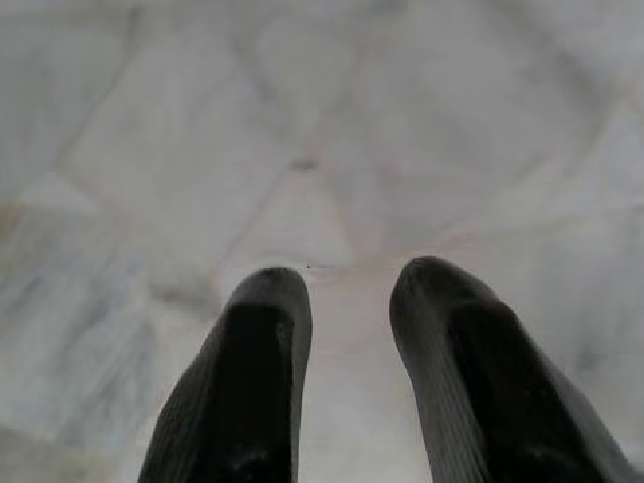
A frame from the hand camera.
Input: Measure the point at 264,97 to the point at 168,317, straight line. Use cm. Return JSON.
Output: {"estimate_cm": 35.8}
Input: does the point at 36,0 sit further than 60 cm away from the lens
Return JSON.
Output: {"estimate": true}
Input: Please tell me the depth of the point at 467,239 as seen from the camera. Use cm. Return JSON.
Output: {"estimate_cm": 75.5}
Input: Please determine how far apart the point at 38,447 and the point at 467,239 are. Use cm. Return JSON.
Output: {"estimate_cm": 70.0}
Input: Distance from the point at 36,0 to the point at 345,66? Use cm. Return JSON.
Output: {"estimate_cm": 55.5}
